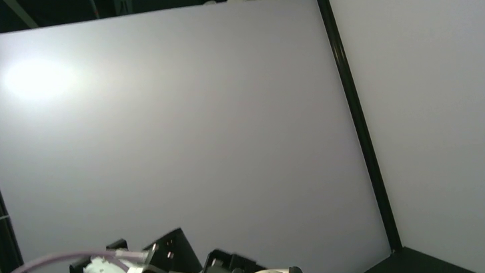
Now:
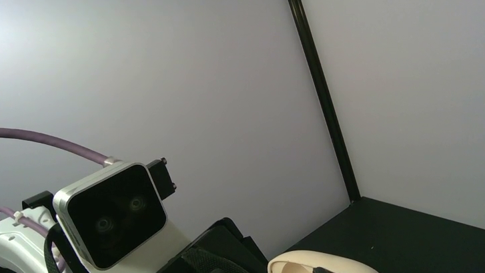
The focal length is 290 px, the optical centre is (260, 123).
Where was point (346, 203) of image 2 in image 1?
[387, 252]
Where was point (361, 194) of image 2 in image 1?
[403, 244]
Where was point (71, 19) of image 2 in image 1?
[152, 75]
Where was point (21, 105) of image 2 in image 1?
[108, 146]
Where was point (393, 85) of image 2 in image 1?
[437, 141]
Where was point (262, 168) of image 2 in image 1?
[305, 212]
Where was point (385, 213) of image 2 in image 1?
[429, 267]
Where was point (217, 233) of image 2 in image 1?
moved
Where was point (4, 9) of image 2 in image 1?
[105, 69]
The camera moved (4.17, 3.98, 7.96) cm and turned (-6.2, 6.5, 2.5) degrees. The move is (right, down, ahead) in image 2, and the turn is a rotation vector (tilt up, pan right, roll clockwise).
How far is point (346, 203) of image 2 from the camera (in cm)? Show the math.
Match in image 1: (387, 252)
Lens distortion: small
Without the rotation = (387, 252) rotated by (6.2, -6.5, -2.5) degrees = (350, 207)
Shift in x = 350 - 346 = 4 px, too small to triangulate
Depth: about 101.0 cm
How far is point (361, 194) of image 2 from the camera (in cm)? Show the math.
Match in image 1: (403, 244)
Lens distortion: small
Without the rotation = (403, 244) rotated by (6.2, -6.5, -2.5) degrees = (364, 199)
Shift in y = 199 - 194 = 5 px, too small to triangulate
Depth: about 99.4 cm
